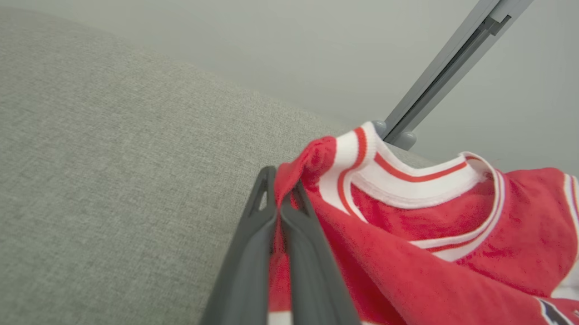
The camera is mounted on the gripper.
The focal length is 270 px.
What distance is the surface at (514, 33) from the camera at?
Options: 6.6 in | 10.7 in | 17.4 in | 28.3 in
17.4 in
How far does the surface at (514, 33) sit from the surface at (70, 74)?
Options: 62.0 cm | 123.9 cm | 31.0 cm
62.0 cm
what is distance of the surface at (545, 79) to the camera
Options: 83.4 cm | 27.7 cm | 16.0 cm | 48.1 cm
48.1 cm
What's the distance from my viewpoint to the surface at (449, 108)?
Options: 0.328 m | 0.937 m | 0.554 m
0.554 m
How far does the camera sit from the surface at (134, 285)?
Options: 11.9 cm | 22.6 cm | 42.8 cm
11.9 cm
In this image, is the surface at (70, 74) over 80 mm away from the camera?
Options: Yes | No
Yes
